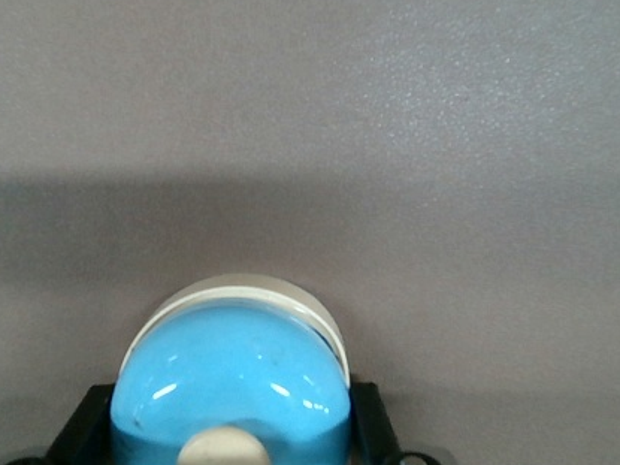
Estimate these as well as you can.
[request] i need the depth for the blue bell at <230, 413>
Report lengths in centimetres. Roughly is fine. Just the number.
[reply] 12
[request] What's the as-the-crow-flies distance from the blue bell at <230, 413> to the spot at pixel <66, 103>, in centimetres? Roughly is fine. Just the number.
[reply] 9
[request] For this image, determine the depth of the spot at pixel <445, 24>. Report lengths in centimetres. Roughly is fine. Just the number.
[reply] 15
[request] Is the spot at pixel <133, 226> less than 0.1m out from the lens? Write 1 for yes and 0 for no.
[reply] 0
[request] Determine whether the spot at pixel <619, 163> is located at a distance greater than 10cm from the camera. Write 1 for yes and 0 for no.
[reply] 1
